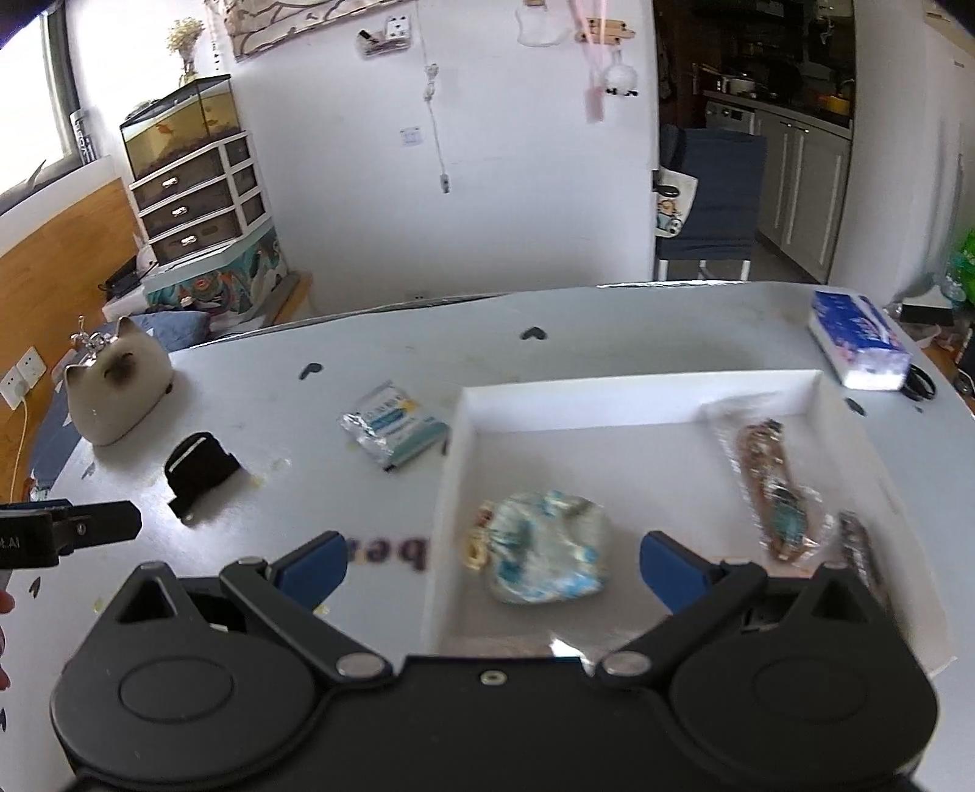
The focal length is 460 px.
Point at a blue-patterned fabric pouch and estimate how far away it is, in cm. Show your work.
Pixel: (545, 555)
Opposite edges: (467, 547), (604, 548)
Size in the image = √((604 - 467)² + (548 - 547)²) = 137 px
Real size ≈ 8.2 cm
Distance from the camera = focal length × real size / size in the image = 460 × 8.2 / 137 = 27.5 cm
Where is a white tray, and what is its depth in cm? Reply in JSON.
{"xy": [640, 399], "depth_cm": 35.1}
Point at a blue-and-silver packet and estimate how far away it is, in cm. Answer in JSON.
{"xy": [393, 423], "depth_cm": 39.4}
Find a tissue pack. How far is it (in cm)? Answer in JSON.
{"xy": [860, 339], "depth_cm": 33.9}
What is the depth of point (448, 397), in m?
0.425
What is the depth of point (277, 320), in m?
1.103
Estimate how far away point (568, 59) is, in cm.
87.8
